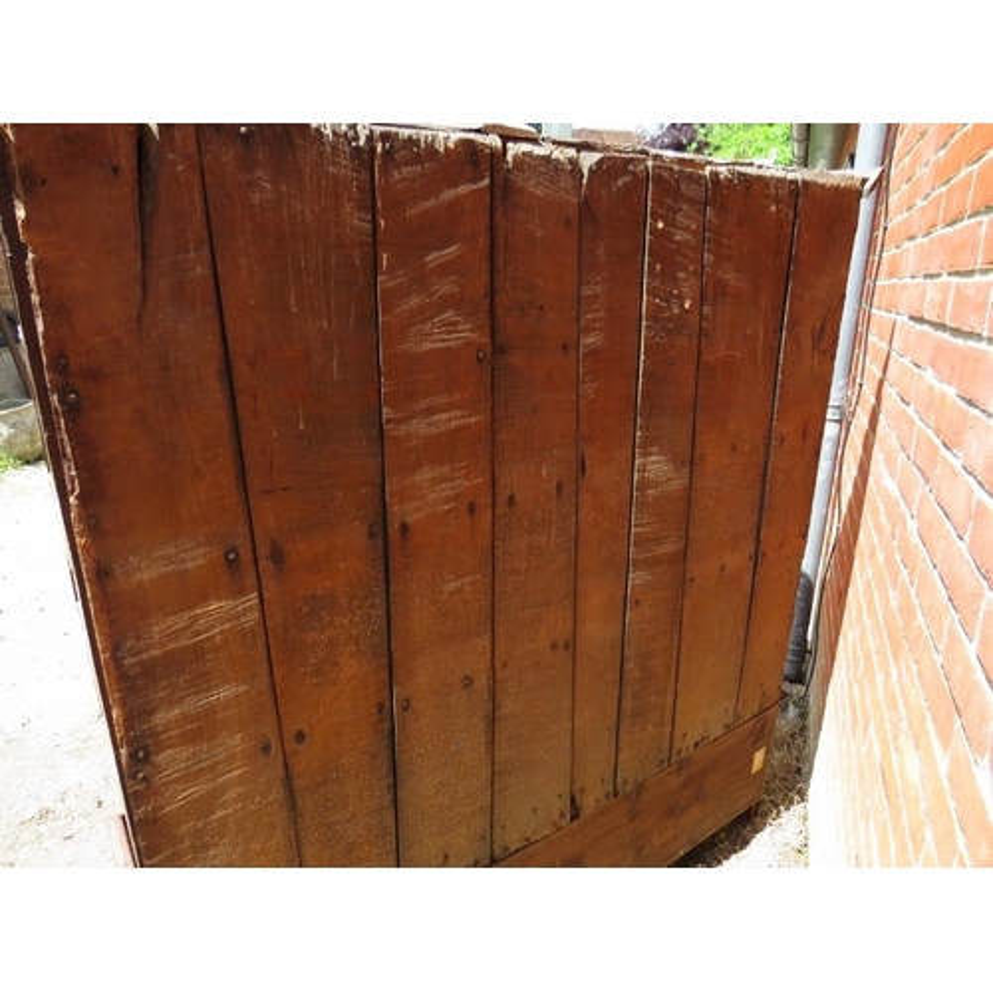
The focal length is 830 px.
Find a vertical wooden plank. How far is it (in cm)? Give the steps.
Pixel: (314, 459)
Endpoints: (279, 132), (350, 864)
Span in pixels = sqrt((350 - 279)^2 + (864 - 132)^2) = 735 px
Physical span: about 101.7 cm
Depth = focal length * physical span / span in pixels = 830 * 101.7 / 735 = 114.8 cm
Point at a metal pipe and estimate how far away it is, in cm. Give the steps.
Pixel: (837, 406)
Endpoints: (793, 680), (876, 124)
Span in pixels = sqrt((876 - 793)^2 + (680 - 124)^2) = 562 px
Physical span: about 177.1 cm
Depth = focal length * physical span / span in pixels = 830 * 177.1 / 562 = 261.6 cm
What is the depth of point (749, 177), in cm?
151.9
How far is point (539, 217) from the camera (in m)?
1.276
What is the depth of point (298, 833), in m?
1.303
